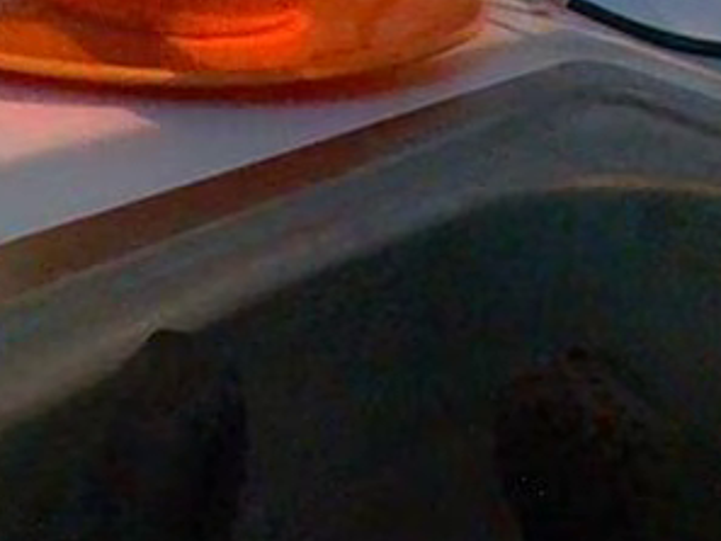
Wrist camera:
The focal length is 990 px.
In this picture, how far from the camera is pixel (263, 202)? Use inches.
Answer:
About 8.2 inches
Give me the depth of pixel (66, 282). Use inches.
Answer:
About 6.6 inches
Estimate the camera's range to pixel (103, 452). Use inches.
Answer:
About 3.2 inches
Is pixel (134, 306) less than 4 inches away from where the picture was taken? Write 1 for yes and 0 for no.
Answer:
0
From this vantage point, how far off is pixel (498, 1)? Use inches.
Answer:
About 15.2 inches
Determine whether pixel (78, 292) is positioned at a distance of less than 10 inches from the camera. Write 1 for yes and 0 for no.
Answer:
1
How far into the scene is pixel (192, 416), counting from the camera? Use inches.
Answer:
About 3.4 inches
